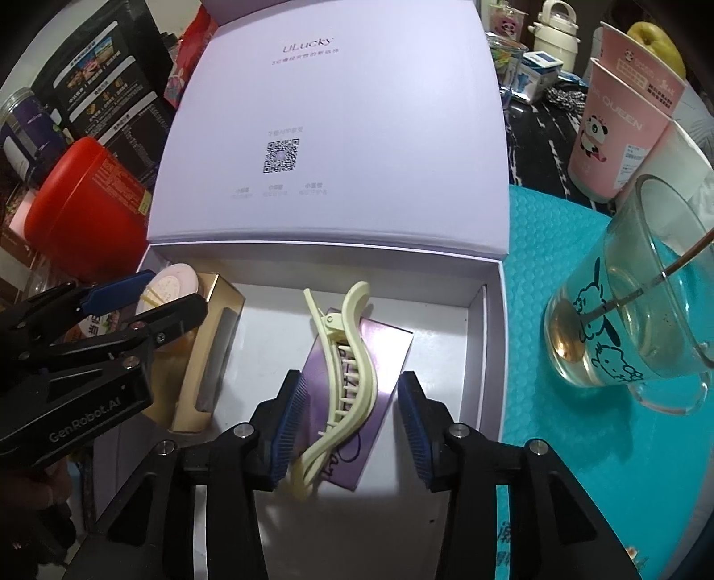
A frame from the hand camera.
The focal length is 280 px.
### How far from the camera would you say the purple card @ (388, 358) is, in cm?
About 14 cm from the camera.

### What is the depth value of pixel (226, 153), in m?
The depth is 0.13 m.

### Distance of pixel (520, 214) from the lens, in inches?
7 in or so.

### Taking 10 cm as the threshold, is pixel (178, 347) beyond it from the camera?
Yes.

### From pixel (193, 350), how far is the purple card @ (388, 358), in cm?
It's about 11 cm.

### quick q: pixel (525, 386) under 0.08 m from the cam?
No.

